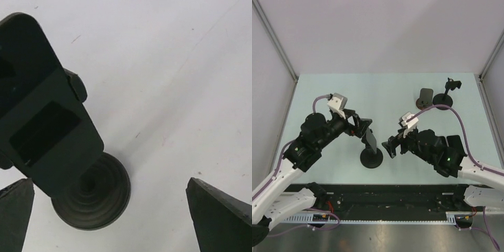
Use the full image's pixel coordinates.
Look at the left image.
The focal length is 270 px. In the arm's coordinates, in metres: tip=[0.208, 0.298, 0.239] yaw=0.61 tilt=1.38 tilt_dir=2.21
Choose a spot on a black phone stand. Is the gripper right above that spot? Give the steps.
Black phone stand: at (96, 202)
Spot straight below the gripper: (137, 247)
Gap right in the picture ≈ -0.052 m
Gap up in the picture ≈ 0.058 m
Picture right, in the arm's axes = (cos(yaw), sin(yaw)) = (cos(0.61), sin(0.61)) = (0.820, 0.573)
Picture up, in the arm's axes = (-sin(yaw), cos(yaw)) = (-0.573, 0.820)
Move = gap right · picture right + gap up · picture up = -0.052 · (0.820, 0.573) + 0.058 · (-0.573, 0.820) = (-0.076, 0.018) m
New position = tip + move = (0.208, 0.298) + (-0.076, 0.018) = (0.132, 0.316) m
Length of the move = √((-0.076)² + 0.018²) = 0.078 m
Lined up (within 0.02 m)? 0.078 ≥ 0.02, so no
